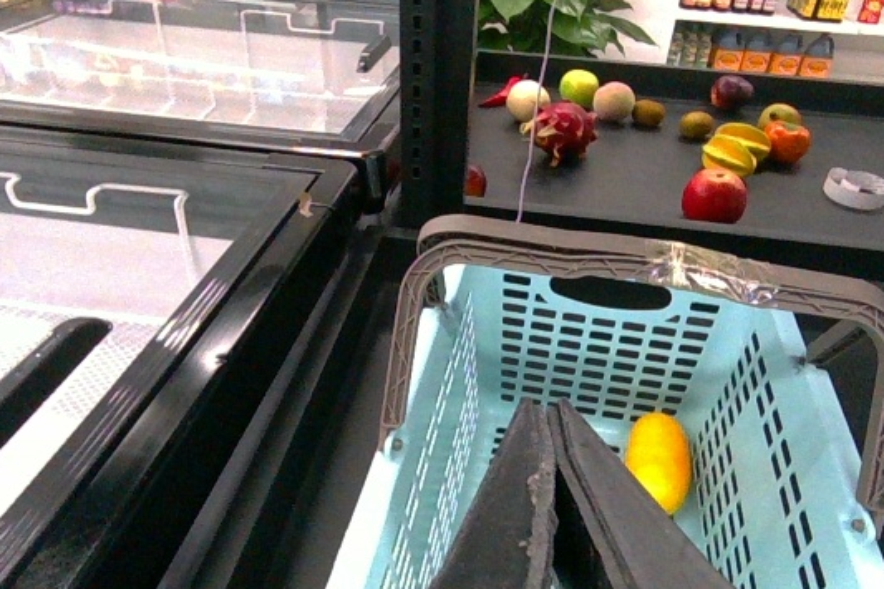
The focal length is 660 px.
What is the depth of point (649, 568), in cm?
6.5
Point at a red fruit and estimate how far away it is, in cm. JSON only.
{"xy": [715, 193], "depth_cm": 100.6}
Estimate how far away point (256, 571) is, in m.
0.49
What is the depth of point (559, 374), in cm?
64.3
